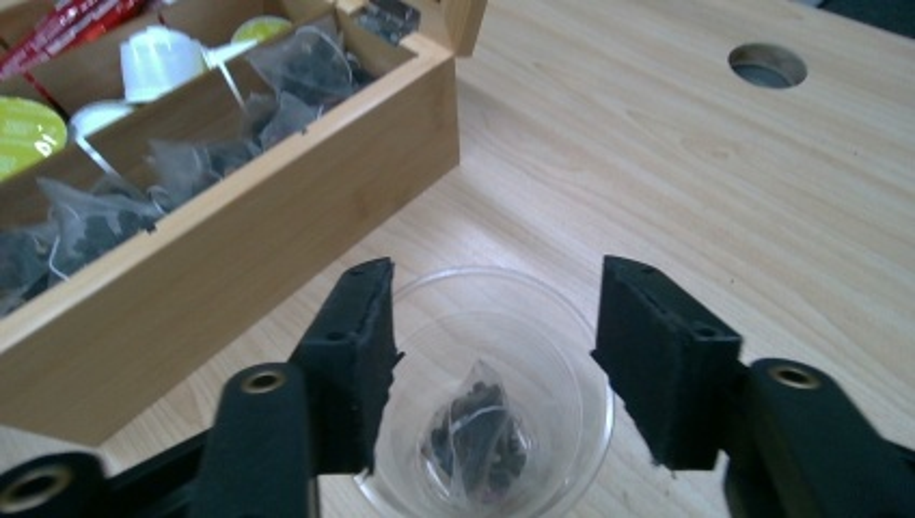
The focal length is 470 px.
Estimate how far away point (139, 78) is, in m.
0.235
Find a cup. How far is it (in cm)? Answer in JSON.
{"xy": [162, 61], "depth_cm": 23.5}
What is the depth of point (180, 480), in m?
0.064
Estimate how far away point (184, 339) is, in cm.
20.5
